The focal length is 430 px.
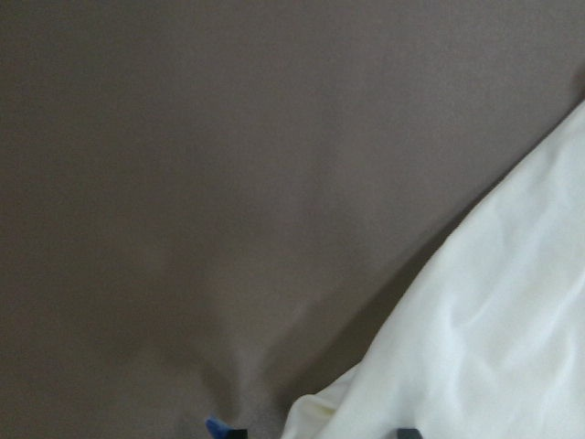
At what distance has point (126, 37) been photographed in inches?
5.88

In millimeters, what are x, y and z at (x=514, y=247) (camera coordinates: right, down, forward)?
(96, 11, 185)

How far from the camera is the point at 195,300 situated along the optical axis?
0.16 m

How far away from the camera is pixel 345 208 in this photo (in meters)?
0.17

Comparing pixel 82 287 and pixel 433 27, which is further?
pixel 433 27

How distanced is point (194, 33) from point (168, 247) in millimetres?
78

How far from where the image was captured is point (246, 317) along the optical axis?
163 millimetres

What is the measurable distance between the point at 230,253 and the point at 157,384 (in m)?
0.06

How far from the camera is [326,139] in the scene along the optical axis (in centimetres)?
16.7

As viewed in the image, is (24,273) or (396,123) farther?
(396,123)

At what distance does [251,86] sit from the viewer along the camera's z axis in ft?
0.52

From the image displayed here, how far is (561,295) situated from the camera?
187 mm

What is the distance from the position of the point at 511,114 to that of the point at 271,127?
104 mm

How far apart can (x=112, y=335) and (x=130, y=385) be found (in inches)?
0.78

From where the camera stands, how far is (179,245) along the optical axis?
0.16 metres

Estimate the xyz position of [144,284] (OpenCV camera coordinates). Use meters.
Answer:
(-0.054, 0.023, 0.155)

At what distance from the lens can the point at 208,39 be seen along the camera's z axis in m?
0.15

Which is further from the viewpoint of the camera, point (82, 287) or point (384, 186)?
point (384, 186)

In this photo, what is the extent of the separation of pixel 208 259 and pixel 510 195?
13.1 cm

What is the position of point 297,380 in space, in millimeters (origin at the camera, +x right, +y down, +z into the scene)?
(2, 63, 169)

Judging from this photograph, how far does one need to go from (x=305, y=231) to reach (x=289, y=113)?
0.05 meters
